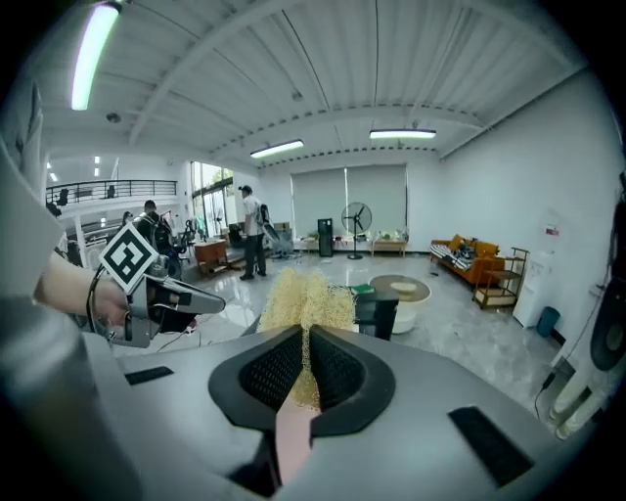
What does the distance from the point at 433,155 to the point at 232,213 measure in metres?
6.555

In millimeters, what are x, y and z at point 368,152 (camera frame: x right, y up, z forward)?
(1521, 2685, 3389)

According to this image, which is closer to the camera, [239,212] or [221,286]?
[221,286]

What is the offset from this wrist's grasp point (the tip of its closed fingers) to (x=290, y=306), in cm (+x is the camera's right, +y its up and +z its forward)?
(-1.0, 0.9, 0.7)

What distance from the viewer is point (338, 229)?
4136 mm

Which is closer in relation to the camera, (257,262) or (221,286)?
(221,286)

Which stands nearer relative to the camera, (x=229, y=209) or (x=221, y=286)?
(x=221, y=286)

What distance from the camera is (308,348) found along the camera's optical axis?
10.0 cm

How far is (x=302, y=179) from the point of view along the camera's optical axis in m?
4.073

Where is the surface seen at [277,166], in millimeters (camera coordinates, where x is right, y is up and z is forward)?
(-1055, 2625, 4124)

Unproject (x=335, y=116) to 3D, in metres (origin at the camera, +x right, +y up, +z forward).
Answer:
(0.377, 2.180, 1.879)

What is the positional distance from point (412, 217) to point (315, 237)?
8.969ft

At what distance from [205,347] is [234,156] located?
14.262ft

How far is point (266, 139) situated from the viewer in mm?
2336

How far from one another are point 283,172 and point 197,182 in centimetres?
383.6

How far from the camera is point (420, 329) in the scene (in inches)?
48.32

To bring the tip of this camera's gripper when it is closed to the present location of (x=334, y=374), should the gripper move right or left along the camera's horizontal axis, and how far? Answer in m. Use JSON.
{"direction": "right", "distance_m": 0.021}

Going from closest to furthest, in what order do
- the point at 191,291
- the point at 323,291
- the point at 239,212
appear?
the point at 323,291 → the point at 191,291 → the point at 239,212

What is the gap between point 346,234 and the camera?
4.118 meters

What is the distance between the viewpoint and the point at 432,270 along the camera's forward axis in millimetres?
2511

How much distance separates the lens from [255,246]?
2.586m

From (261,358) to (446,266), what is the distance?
3.935 m

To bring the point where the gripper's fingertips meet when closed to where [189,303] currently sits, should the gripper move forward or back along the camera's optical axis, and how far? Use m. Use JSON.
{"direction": "forward", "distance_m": 0.056}

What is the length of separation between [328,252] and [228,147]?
3431 millimetres

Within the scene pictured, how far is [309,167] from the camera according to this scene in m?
3.903

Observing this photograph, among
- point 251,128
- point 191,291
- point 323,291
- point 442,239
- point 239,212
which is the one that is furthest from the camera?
point 239,212

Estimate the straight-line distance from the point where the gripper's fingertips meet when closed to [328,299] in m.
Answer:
0.026
